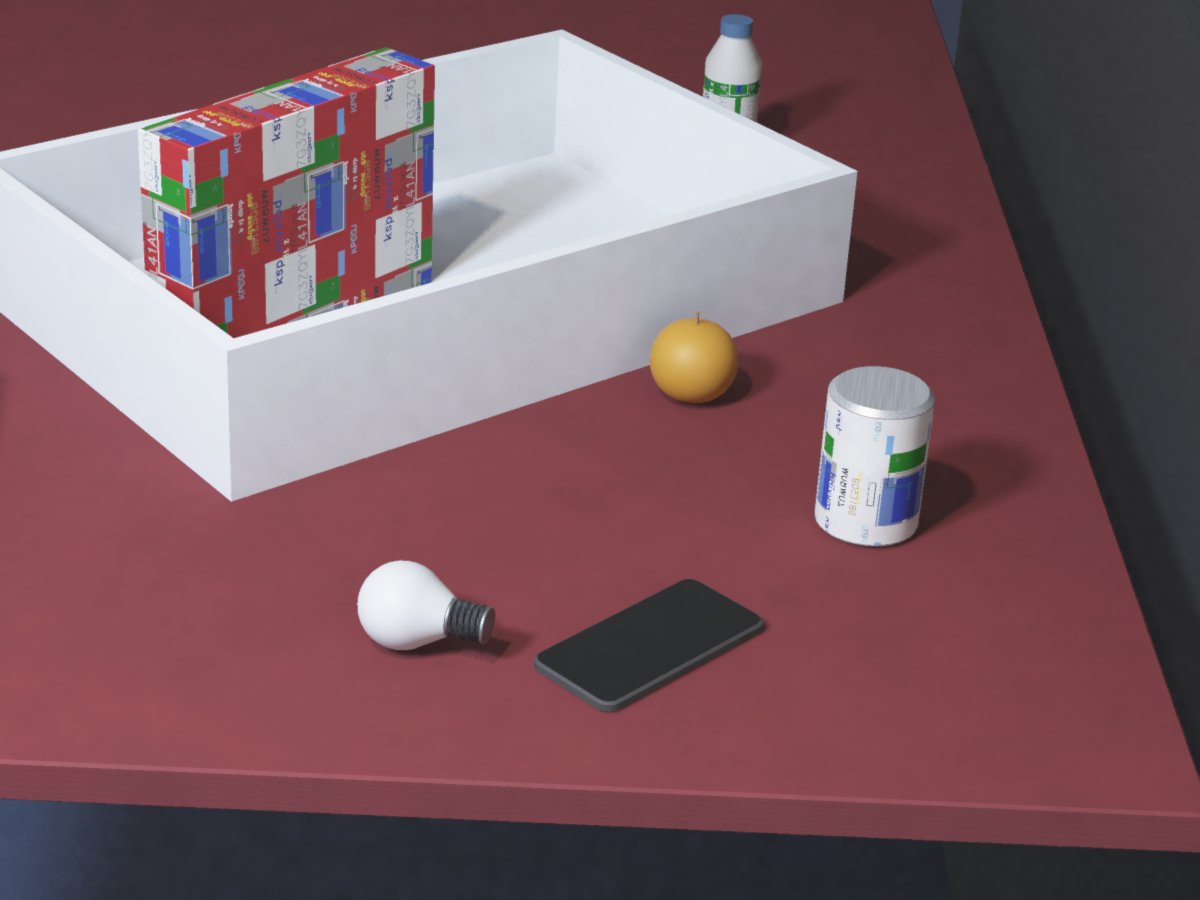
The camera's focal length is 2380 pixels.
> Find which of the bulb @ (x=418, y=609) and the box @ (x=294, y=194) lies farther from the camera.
the box
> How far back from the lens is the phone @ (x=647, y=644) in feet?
5.1ft
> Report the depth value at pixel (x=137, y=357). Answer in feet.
5.7ft
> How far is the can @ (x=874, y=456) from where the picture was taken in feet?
5.4ft
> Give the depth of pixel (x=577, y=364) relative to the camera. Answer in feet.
6.1ft
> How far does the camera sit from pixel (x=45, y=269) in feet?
6.0ft
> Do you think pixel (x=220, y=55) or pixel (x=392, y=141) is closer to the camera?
pixel (x=392, y=141)
